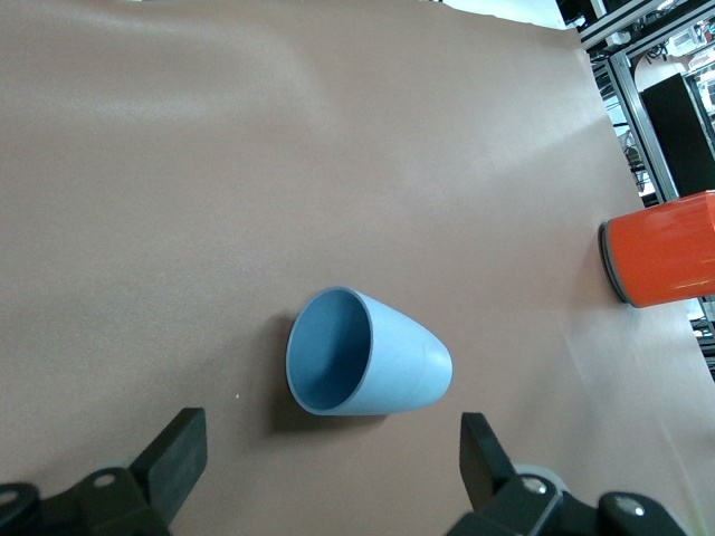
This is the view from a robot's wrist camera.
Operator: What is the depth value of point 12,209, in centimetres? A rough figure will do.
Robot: Roughly 21 centimeters
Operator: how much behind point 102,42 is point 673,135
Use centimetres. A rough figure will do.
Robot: Roughly 124 centimeters
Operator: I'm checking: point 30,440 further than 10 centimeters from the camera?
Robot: Yep
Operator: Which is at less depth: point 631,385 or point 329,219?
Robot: Point 329,219
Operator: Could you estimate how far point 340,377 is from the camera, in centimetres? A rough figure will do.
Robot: Roughly 30 centimeters
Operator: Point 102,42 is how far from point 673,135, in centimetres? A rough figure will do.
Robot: Roughly 179 centimeters
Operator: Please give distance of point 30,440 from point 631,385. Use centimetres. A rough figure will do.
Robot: Roughly 80 centimeters
